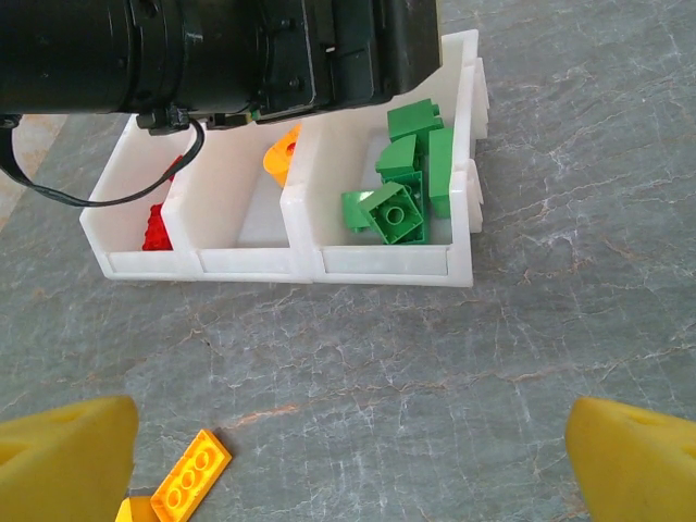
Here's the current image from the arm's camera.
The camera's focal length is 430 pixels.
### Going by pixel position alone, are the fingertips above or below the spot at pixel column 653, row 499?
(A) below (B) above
B

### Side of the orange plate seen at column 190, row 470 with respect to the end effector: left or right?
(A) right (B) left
B

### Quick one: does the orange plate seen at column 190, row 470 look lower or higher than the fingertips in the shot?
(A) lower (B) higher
A

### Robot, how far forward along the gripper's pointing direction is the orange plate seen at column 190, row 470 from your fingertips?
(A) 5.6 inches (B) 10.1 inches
A

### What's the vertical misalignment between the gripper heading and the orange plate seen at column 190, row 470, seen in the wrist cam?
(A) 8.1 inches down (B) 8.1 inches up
A

